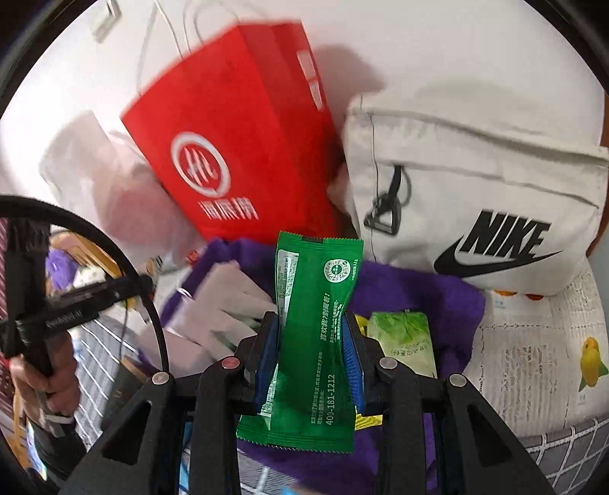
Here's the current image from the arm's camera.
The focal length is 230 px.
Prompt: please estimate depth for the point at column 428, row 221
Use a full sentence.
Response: The point at column 428, row 221 lies at roughly 7.0 inches from the camera.

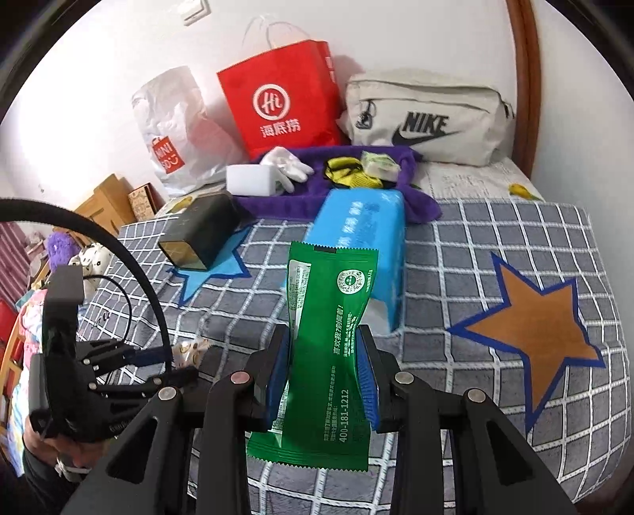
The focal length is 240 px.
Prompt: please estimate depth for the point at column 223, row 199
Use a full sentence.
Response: The point at column 223, row 199 lies at roughly 13.6 inches from the camera.

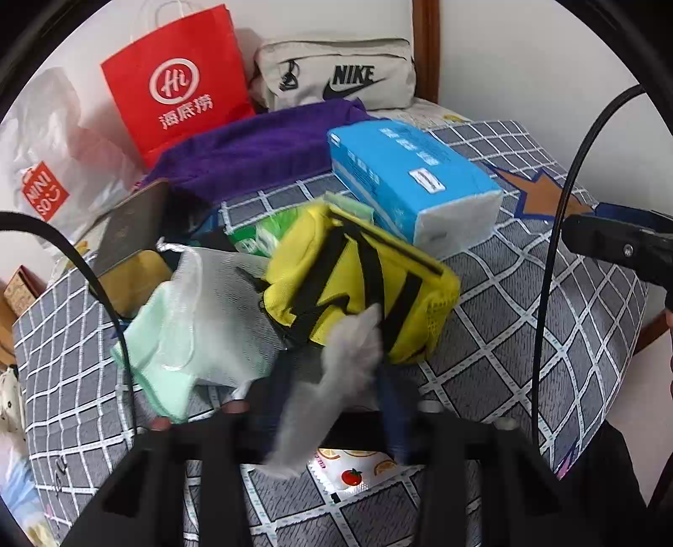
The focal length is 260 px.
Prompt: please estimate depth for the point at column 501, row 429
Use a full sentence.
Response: The point at column 501, row 429 lies at roughly 2.4 inches from the camera.

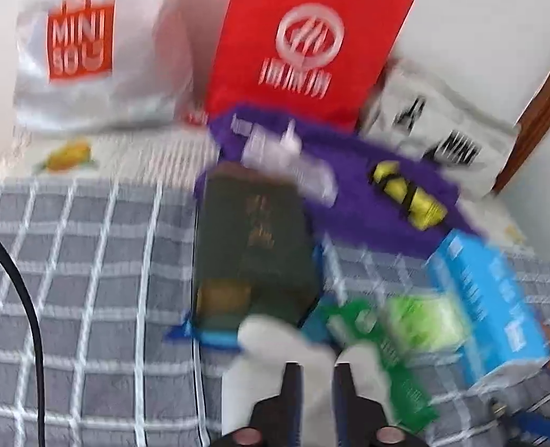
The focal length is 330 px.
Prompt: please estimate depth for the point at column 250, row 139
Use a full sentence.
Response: The point at column 250, row 139 lies at roughly 14.7 inches from the camera.

